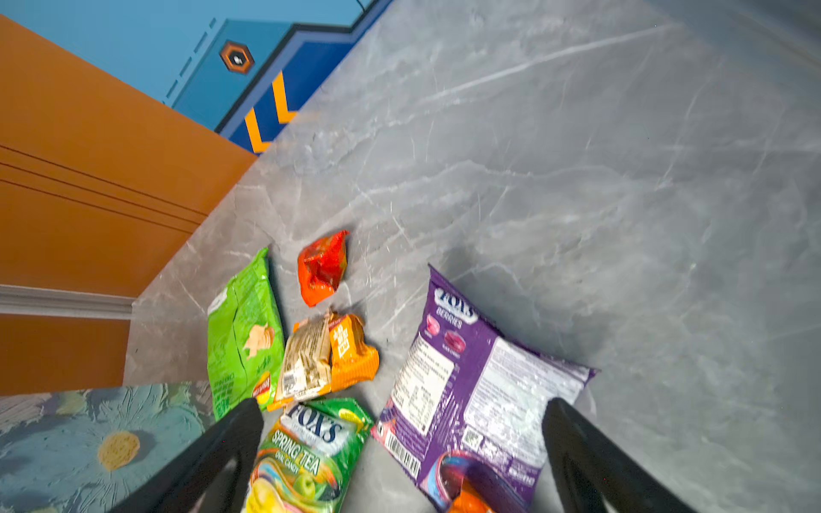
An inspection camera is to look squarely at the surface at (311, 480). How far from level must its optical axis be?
66 degrees
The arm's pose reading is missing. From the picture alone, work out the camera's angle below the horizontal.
55 degrees
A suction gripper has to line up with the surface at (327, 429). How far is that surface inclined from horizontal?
44 degrees
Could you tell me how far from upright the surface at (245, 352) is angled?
80 degrees
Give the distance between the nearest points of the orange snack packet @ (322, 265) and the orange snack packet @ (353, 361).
2.3 cm
